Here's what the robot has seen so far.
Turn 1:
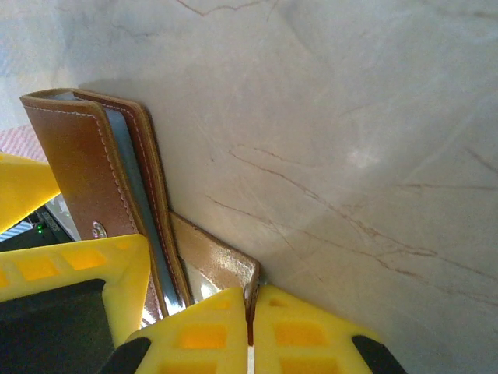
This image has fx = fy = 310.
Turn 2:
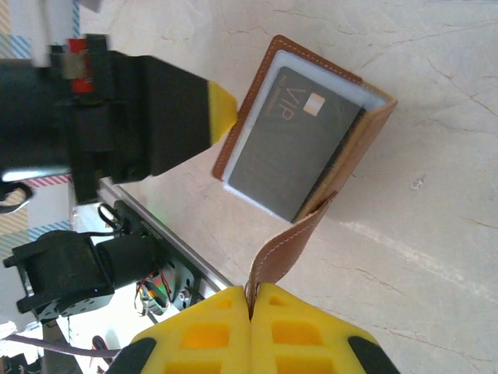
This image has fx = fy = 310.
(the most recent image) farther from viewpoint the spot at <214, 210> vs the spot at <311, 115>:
the spot at <214, 210>
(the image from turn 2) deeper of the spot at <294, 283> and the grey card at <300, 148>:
the spot at <294, 283>
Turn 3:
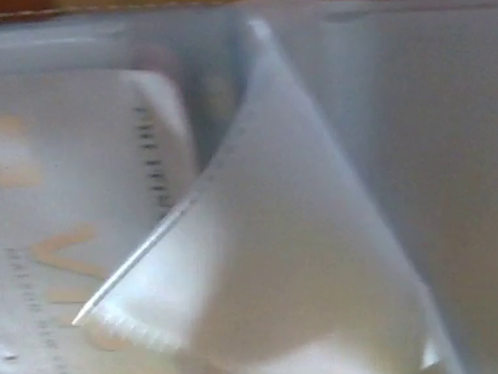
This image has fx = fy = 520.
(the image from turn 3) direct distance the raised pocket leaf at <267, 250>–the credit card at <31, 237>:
44 mm
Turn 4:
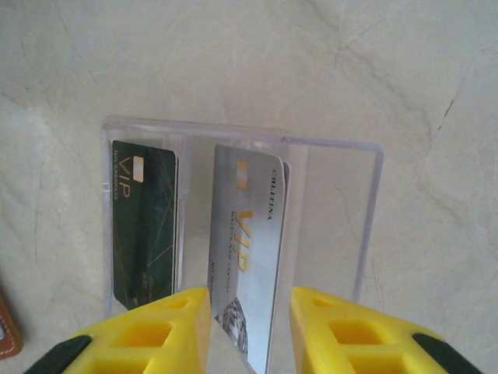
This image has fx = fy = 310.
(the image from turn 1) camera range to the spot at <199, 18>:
67 mm
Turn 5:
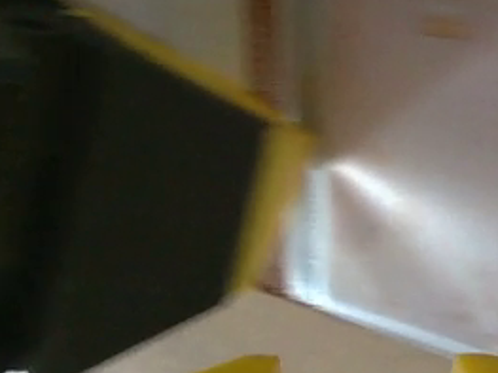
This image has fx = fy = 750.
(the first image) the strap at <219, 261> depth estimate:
102 mm
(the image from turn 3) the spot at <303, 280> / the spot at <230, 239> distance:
14 mm
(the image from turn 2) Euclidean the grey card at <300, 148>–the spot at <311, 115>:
19 mm
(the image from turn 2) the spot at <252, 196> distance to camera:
190 mm
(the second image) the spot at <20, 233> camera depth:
583 mm
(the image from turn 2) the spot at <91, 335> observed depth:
688 mm
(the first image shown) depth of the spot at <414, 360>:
63 mm
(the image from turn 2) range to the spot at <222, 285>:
326 mm
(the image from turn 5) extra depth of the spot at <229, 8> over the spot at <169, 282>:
37 mm
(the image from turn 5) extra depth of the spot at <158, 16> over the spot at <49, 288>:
59 mm
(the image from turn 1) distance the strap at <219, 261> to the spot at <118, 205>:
42 mm
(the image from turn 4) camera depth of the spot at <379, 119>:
163 mm
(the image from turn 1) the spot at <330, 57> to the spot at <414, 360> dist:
62 mm
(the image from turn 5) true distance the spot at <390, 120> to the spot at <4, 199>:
96 mm
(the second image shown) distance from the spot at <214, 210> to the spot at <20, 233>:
489 mm
